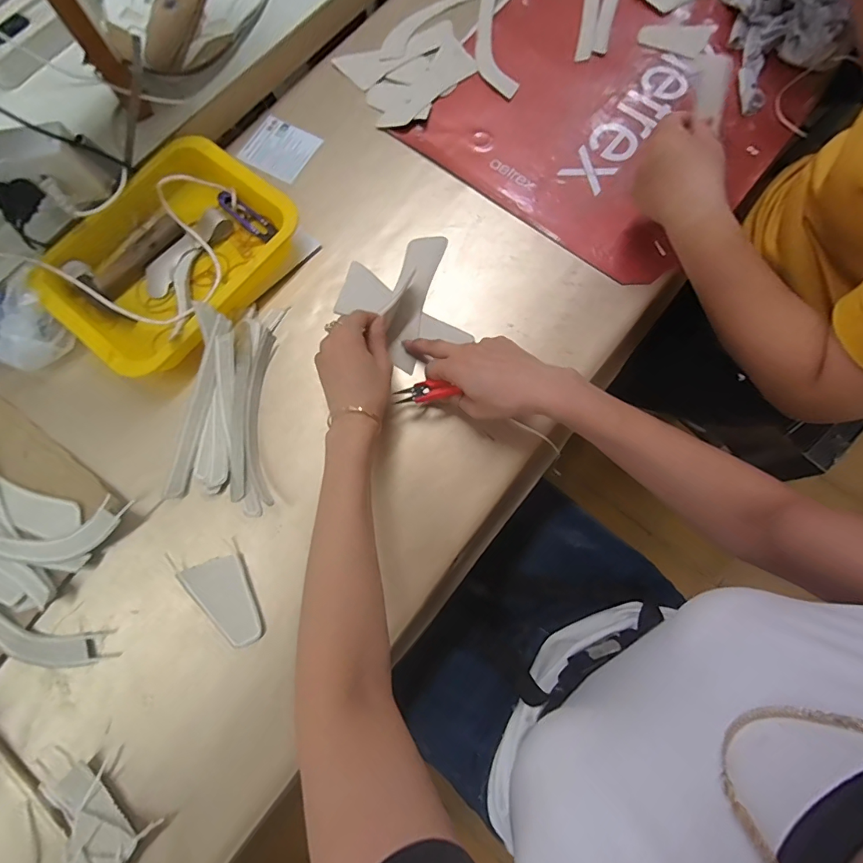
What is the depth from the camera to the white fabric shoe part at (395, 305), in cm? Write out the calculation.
Opposite edges: (350, 265), (473, 340)
Actual span across the view ~ 15.6 cm
Span in pixels = sqrt((473 - 350)**2 + (340 - 265)**2) = 144 px
Focal length ~ 440 px
Depth = focal length * actual span / span in pixels = 440 * 15.6 / 144 = 47.7 cm
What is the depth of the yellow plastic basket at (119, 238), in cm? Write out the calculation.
Opposite edges: (77, 340), (260, 176)
Actual span across the view ~ 27.2 cm
Span in pixels = sqrt((260 - 77)**2 + (340 - 176)**2) = 246 px
Depth = focal length * actual span / span in pixels = 440 * 27.2 / 246 = 48.7 cm
